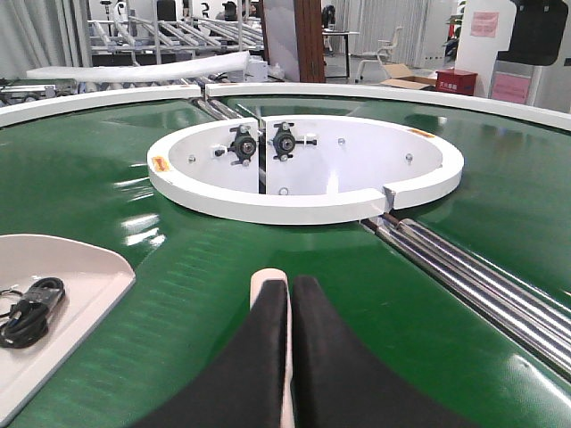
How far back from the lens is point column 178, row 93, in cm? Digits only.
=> 152.9
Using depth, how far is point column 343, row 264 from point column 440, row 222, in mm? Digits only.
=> 216
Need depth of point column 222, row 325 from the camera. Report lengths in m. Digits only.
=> 0.465
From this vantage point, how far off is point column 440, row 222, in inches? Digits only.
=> 27.8
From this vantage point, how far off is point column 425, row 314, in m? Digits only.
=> 0.492
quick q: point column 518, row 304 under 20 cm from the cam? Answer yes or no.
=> No
